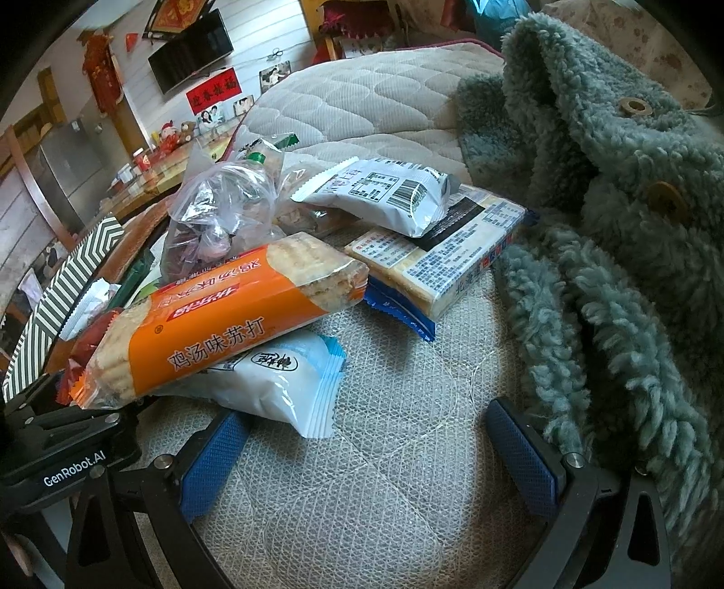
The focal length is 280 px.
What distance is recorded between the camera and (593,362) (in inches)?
3.11

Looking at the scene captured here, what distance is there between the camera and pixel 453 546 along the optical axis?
7.2 centimetres

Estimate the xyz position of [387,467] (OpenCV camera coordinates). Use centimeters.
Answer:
(0.9, 5.4, 9.4)

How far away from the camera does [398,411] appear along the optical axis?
0.106 metres

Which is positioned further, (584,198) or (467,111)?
(467,111)

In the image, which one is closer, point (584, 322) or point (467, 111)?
point (584, 322)

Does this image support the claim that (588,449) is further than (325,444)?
No

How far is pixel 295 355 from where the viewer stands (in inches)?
3.63

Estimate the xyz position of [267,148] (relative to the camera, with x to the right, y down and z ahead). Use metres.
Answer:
(-0.062, -0.111, 0.146)

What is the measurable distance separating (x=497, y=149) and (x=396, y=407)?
11.77 inches

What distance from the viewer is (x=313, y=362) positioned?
0.312ft

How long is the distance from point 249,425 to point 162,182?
2.091 feet

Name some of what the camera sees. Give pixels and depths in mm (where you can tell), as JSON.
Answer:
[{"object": "fleece coat", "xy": [611, 218]}, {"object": "orange cracker pack", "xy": [226, 324], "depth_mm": 79}, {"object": "fluffy coat", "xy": [634, 227]}, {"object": "small pillow pack", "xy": [276, 385], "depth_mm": 84}]

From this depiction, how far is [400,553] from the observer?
7.3 centimetres

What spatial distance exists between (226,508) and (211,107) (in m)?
2.395

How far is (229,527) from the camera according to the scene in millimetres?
81

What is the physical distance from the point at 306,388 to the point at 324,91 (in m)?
0.449

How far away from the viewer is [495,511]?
0.253 feet
